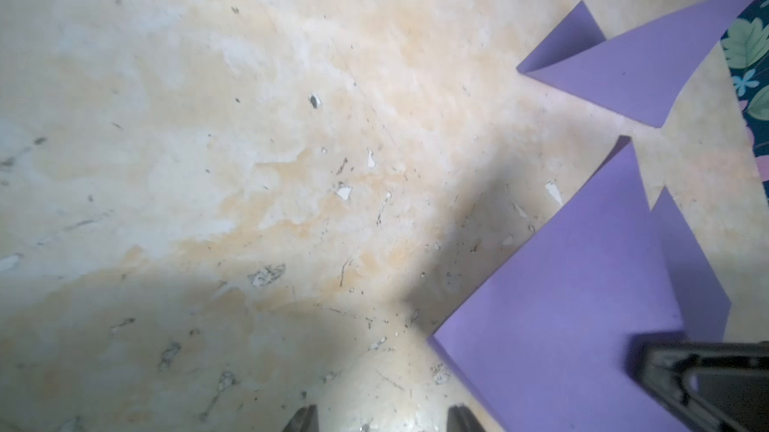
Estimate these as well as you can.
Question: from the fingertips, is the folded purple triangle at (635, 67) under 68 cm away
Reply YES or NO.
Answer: YES

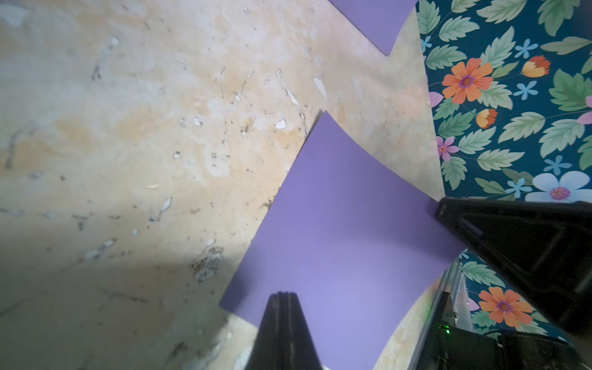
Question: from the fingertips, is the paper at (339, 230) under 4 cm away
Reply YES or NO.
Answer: NO

